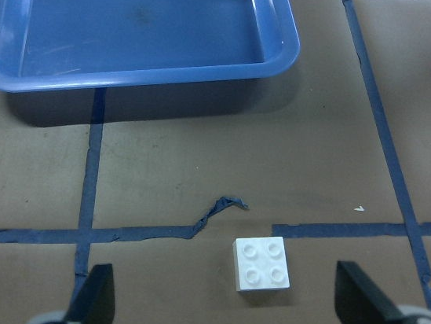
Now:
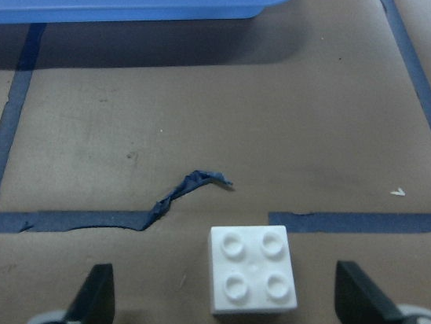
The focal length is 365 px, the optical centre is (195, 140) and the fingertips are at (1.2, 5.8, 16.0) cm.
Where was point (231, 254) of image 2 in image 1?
[249, 256]
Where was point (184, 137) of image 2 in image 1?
[213, 171]
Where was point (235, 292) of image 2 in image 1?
[252, 279]
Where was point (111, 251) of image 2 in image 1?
[171, 253]
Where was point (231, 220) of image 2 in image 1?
[247, 231]
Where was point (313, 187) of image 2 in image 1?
[302, 206]
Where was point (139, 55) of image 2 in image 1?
[177, 109]
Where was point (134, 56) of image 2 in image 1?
[174, 110]
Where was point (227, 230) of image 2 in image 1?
[246, 240]
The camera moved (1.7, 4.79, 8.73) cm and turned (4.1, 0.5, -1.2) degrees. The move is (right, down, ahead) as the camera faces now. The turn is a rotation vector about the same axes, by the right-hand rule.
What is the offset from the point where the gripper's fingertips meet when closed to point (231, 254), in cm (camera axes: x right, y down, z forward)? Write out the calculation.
Match in image 1: (249, 256)
Lens distortion: small
With the camera's turn undone = (249, 256) rotated by (-4.1, -0.5, 1.2) degrees = (244, 286)
Shift in y = 286 − 254 = 32 px
Pixels from centre = 286 − 140 = 146 px
Depth = (focal length × move down − pixels from centre × move ahead) / shift = (365 × 4.79 − 146 × 8.73) / 32 = (1748.35 − 1274.58) / 32 = 473.77 / 32 = 14.8 cm
Right of the camera = (x − centre x) × depth / focal length = (231 − 195) × 14.8 / 365 = 1.5 cm
Down from the camera = (y − centre y) × depth / focal length = (254 − 140) × 14.8 / 365 = 4.6 cm
Offset = (right, down, depth) − fingertips = (1.5, 4.6, 14.8) − (1.2, 5.8, 16.0) = (0.3, -1.2, -1.2) cm
If I closed now, would that point be between the fingertips? maybe
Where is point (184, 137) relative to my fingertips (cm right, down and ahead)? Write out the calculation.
Match in image 1: (213, 171)
Lens distortion: small
With the camera's turn undone = (213, 171) rotated by (-4.1, -0.5, 1.2) degrees = (209, 198)
Shift in y = 198 − 137 = 61 px
Pixels from centre = 198 − 140 = 58 px
Depth = (focal length × move down − pixels from centre × move ahead) / shift = (365 × 4.79 − 58 × 8.73) / 61 = (1748.35 − 506.34) / 61 = 1242.01 / 61 = 20.4 cm
Right of the camera = (x − centre x) × depth / focal length = (184 − 195) × 20.4 / 365 = -0.6 cm
Down from the camera = (y − centre y) × depth / focal length = (137 − 140) × 20.4 / 365 = -0.2 cm
Offset = (right, down, depth) − fingertips = (-0.6, -0.2, 20.4) − (1.2, 5.8, 16.0) = (-1.8, -6.0, 4.4) cm
If I closed now, would that point be between the fingertips? no
